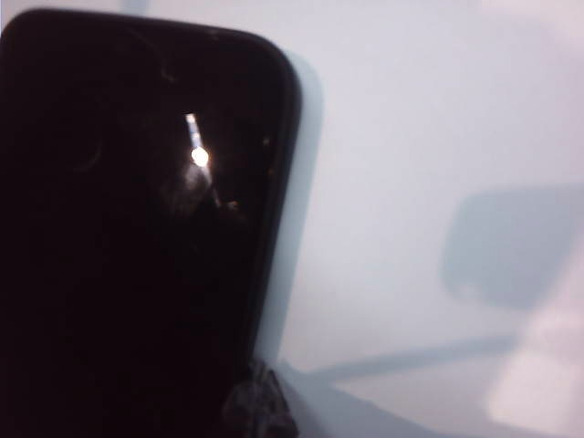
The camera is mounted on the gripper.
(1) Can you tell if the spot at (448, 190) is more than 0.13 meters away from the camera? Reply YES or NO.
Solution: NO
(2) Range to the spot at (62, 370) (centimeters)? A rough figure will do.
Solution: about 11 centimeters
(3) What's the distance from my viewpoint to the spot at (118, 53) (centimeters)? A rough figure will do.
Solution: about 10 centimeters
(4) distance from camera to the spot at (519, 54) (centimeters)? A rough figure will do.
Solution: about 9 centimeters
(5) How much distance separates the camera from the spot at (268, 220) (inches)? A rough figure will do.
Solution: about 4 inches
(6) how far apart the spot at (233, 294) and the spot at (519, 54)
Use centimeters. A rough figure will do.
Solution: about 8 centimeters
